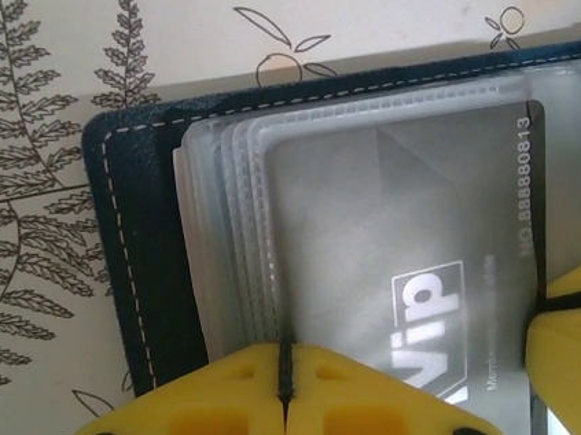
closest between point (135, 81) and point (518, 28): point (135, 81)
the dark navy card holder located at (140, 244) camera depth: 91 millimetres
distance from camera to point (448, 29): 105 millimetres
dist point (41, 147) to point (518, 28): 96 millimetres
